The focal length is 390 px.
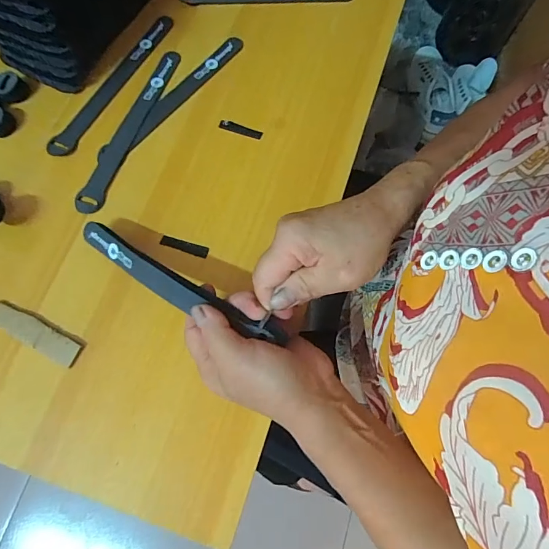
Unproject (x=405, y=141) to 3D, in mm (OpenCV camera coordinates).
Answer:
(304, -308, 892)

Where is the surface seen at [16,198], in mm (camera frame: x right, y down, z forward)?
(-241, -71, 364)

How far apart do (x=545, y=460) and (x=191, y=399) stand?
0.796ft

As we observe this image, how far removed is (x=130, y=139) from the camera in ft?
1.242

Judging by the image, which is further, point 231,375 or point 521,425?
point 231,375

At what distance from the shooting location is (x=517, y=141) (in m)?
0.203

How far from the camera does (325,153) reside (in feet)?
1.244

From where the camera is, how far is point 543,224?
0.578ft

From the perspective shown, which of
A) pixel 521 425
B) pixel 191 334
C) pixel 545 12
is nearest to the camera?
pixel 521 425

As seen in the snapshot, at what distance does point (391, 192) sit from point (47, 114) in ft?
1.148

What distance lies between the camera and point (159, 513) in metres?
0.290

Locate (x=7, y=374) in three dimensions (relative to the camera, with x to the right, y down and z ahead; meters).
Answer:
(-0.218, 0.081, 0.321)

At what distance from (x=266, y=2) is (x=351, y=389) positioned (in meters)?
0.434

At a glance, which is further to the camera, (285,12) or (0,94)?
(285,12)

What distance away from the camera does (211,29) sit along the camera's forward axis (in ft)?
1.395

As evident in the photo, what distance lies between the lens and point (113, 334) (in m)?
0.329

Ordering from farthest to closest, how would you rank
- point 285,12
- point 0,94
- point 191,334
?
point 285,12, point 0,94, point 191,334

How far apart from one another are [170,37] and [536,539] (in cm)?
49.8

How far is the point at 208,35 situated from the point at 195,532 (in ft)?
1.553

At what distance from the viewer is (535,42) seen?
2.495ft

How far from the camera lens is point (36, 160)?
372mm

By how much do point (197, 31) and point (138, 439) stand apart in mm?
416

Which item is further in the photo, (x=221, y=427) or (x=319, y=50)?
(x=319, y=50)
